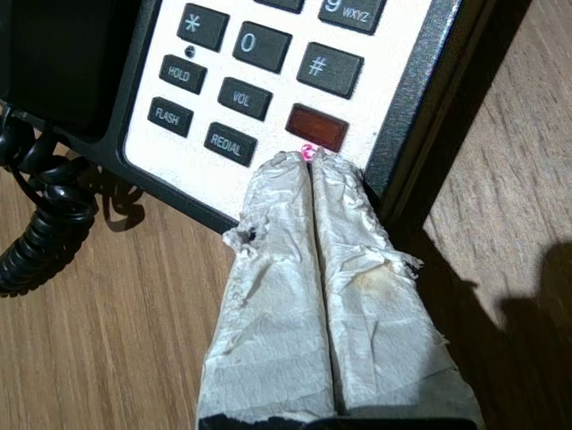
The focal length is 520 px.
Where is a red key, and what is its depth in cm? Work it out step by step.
Pixel: (315, 128)
Endpoints: (290, 117), (344, 138)
Span in pixels = √((344 − 290)² + (138 − 117)²) = 58 px
Real span ≈ 1.5 cm
Depth = focal length × real span / span in pixels = 520 × 1.5 / 58 = 13.4 cm
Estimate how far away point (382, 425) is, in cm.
6.6
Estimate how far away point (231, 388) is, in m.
0.073
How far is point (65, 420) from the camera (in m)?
0.197
